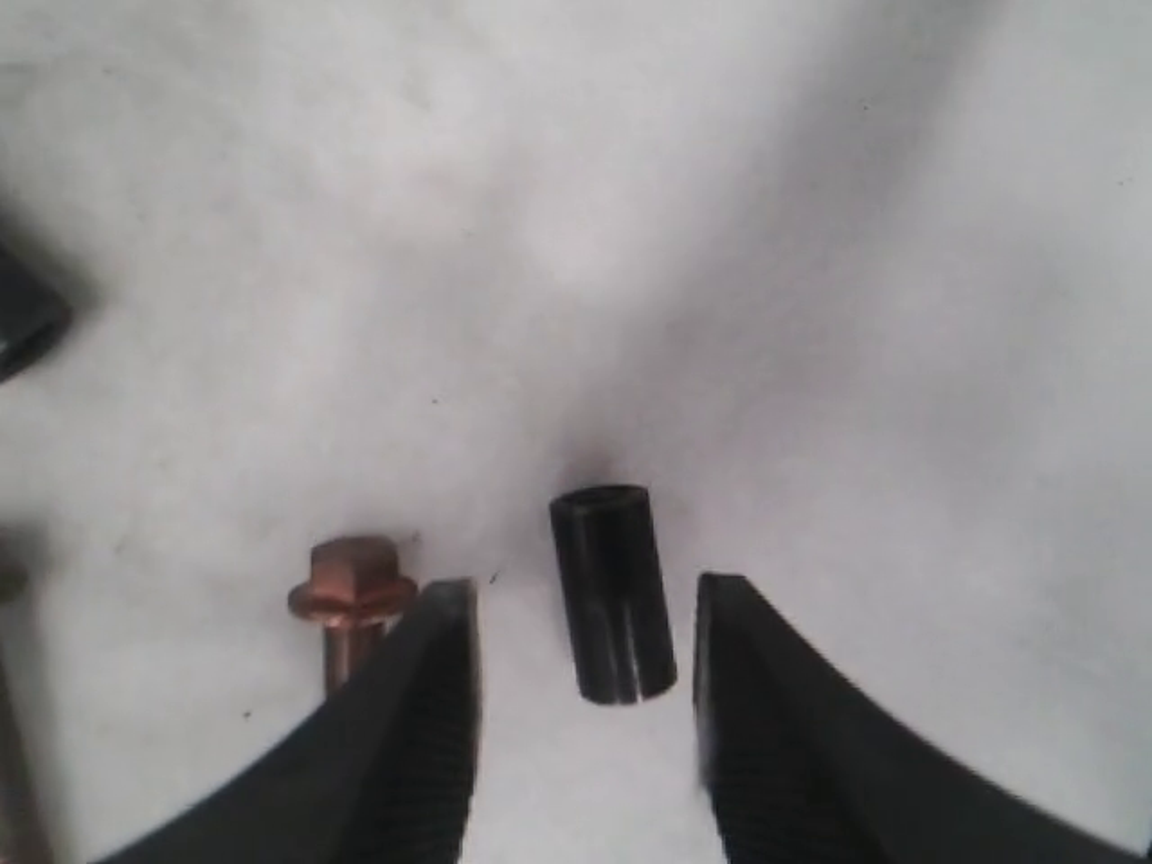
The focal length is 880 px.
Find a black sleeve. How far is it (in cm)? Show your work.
Location: (612, 600)
Opposite edges: (596, 486), (631, 702)
Size in the image = sqrt((631 - 596)^2 + (702 - 486)^2) = 219 px
Actual size ≈ 3.5 cm
Depth = focal length * actual size / size in the image = 880 * 3.5 / 219 = 14.1 cm
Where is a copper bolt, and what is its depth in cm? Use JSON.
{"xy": [355, 596], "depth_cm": 13.3}
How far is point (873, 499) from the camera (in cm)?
16.6
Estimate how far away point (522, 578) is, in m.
0.153
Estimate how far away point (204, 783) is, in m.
0.144
